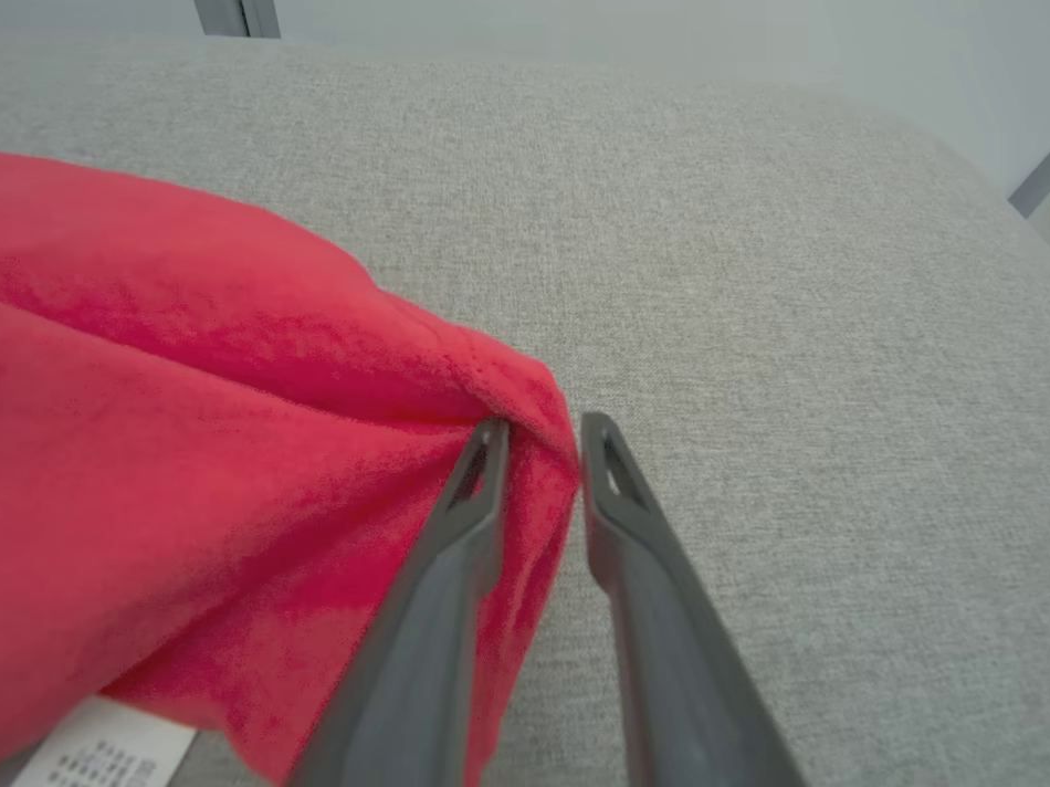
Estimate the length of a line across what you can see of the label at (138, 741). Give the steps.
Real span ≈ 2.8 cm
Edges: (44, 741), (191, 741)
Apparent span = 191 - 44 = 147 px
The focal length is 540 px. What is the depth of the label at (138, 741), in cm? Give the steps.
Depth = focal length · real span / apparent span = 540 · 2.8 / 147 = 10.3 cm
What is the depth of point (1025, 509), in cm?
16.2
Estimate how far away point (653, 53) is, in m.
0.561
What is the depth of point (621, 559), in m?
0.071
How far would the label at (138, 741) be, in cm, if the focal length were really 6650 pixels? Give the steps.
Depth = focal length · real span / apparent span = 6650 · 2.8 / 147 = 126.7 cm
